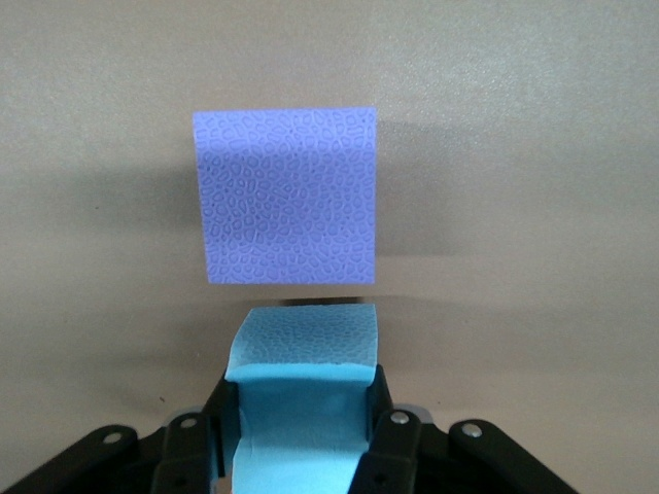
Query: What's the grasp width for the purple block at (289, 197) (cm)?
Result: approximately 5.8 cm
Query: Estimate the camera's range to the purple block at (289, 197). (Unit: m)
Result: approximately 0.131 m
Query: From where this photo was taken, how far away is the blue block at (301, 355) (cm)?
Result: approximately 14.1 cm
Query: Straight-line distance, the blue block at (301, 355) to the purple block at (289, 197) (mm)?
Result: approximately 56 mm
